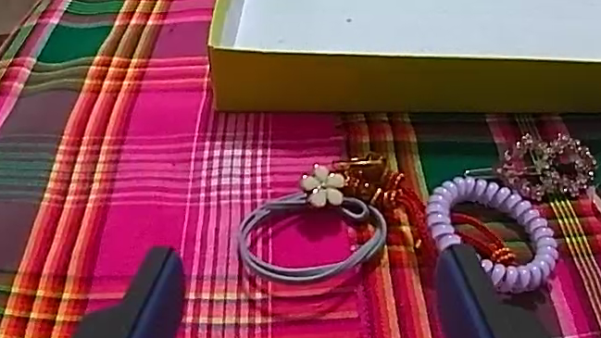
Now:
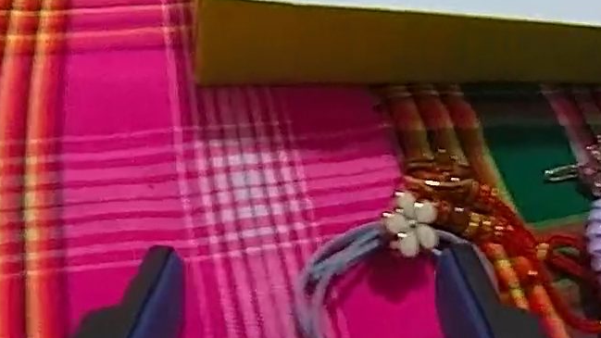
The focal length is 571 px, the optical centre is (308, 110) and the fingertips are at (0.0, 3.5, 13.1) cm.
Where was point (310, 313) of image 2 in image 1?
[245, 236]
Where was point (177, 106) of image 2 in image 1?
[199, 122]
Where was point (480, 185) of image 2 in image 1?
[394, 172]
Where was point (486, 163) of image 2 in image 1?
[413, 163]
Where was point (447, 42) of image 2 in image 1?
[398, 78]
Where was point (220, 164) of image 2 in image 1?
[217, 153]
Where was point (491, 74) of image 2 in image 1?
[443, 107]
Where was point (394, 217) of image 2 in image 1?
[309, 179]
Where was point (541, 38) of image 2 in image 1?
[487, 71]
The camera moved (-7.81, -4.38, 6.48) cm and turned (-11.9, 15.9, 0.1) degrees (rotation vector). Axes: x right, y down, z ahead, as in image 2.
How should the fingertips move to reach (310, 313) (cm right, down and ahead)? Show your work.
In image 1: (245, 236)
Lens distortion: small
Corrected for the turn = (245, 236) rotated by (11.9, -15.9, -0.1) degrees = (78, 120)
Shift in x = 78 - 310 = -232 px
Pixels from centre = 78 - 308 = -230 px
Depth = (focal length * move right - pixels from centre * move ahead) / shift = (571 * (-7.81) - (-230) * 6.48) / (-232) = (-4459.51 - (-1490.4)) / (-232) = -2969.11 / (-232) = 12.8 cm
Right of the camera ~ 0.1 cm
Down from the camera ~ 4.8 cm
Offset = (right, down, depth) - fingertips = (0.1, 4.8, 12.8) - (0.0, 3.5, 13.1) = (0.1, 1.3, -0.3) cm
Between the fingers? maybe
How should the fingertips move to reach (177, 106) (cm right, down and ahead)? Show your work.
In image 1: (199, 122)
Lens distortion: small
Corrected for the turn = (199, 122) rotated by (11.9, -15.9, -0.1) degrees = (16, -3)
Shift in x = 16 - 177 = -161 px
Pixels from centre = 16 - 308 = -292 px
Depth = (focal length * move right - pixels from centre * move ahead) / shift = (571 * (-7.81) - (-292) * 6.48) / (-161) = (-4459.51 - (-1892.16)) / (-161) = -2567.35 / (-161) = 15.9 cm
Right of the camera = (x - centre x) * depth / focal length = (177 - 308) * 15.9 / 571 = -3.6 cm
Down from the camera = (y - centre y) * depth / focal length = (106 - 110) * 15.9 / 571 = -0.1 cm
Offset = (right, down, depth) - fingertips = (-3.6, -0.1, 15.9) - (0.0, 3.5, 13.1) = (-3.6, -3.6, 2.8) cm
Between the fingers? no
